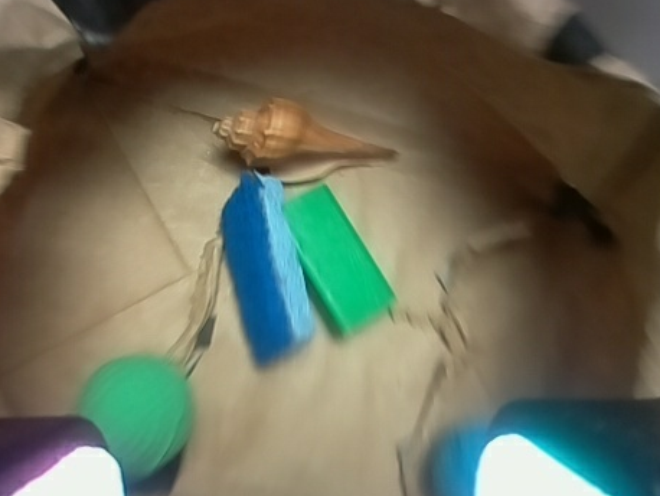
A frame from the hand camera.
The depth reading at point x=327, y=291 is 0.205 m.
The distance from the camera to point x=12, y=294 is 0.180 m.
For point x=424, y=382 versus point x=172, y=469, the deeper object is point x=424, y=382.
